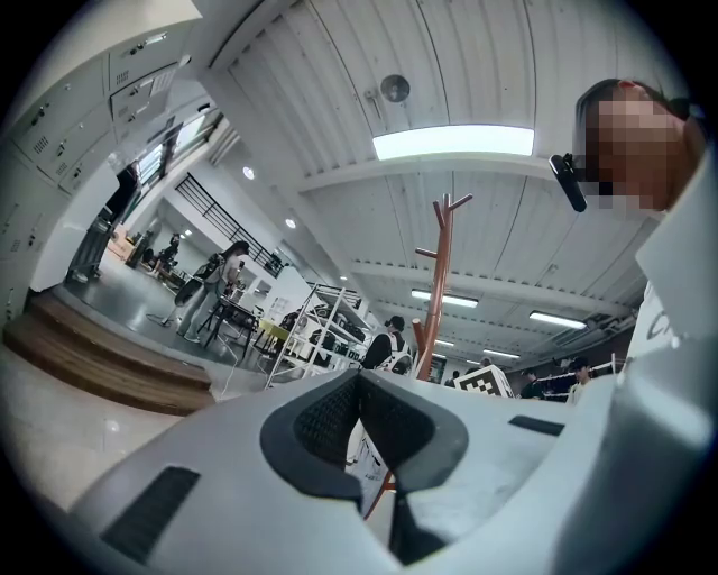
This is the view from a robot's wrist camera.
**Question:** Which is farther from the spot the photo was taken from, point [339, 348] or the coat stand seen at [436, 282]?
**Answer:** Point [339, 348].

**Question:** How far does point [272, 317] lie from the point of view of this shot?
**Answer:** 593 cm.

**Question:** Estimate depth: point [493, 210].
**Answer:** 150 cm.

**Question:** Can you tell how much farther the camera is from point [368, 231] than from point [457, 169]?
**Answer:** 150 cm.

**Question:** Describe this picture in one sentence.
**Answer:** A fisheye view past a grey gripper with black fingertips shows a large indoor workspace with lockers, wooden steps, a brown branching wooden stand, shelving and several people, one of them close by on the right with a blurred face.

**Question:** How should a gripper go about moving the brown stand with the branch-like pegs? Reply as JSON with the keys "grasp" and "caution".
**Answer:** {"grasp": "Close the fingers around the main upright pole, not the thin pegs", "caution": "Move it slowly and keep it upright, since it is tall and could tip over or hit people nearby"}

